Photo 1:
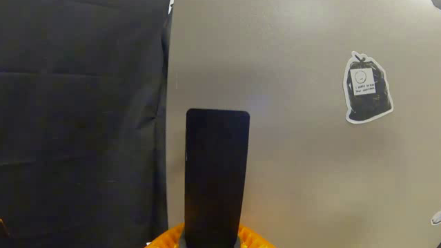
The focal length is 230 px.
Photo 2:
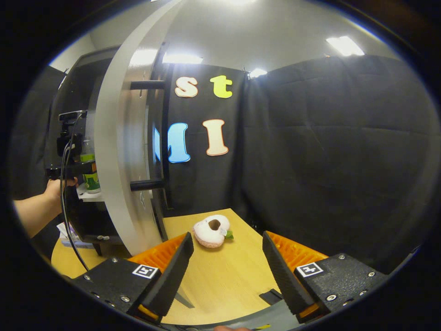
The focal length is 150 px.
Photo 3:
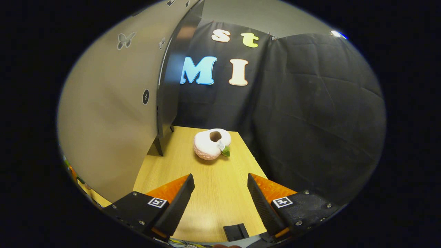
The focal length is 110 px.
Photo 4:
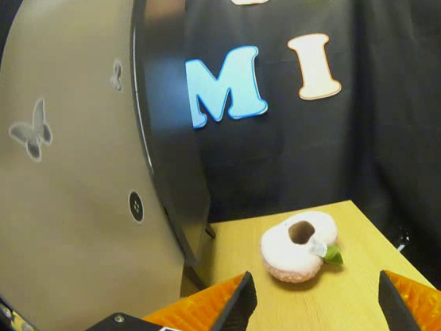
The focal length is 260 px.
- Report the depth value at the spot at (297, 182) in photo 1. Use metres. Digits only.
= 0.135
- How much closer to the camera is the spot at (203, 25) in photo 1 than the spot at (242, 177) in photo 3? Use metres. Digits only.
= 0.234
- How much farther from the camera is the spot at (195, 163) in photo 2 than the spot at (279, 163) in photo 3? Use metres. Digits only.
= 0.250
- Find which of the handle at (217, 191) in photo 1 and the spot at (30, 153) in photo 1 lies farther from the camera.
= spot at (30, 153) in photo 1
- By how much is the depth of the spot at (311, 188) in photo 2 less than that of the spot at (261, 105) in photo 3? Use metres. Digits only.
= 0.117
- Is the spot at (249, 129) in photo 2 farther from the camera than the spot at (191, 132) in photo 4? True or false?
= true
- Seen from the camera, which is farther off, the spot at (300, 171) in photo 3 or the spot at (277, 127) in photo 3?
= spot at (277, 127) in photo 3
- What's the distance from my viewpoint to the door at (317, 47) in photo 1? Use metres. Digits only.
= 0.131
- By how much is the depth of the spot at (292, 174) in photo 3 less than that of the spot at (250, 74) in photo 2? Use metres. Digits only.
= 0.590
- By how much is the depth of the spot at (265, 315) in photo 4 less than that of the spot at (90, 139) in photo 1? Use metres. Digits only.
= 0.244
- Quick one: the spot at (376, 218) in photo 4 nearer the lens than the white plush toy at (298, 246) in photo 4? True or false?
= false
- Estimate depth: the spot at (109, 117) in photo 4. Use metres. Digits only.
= 0.277
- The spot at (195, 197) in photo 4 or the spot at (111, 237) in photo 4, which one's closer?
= spot at (111, 237) in photo 4
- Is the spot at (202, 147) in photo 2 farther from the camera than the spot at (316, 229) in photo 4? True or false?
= true
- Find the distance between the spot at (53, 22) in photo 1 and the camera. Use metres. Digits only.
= 0.446
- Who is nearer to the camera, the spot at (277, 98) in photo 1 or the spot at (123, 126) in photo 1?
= spot at (277, 98) in photo 1
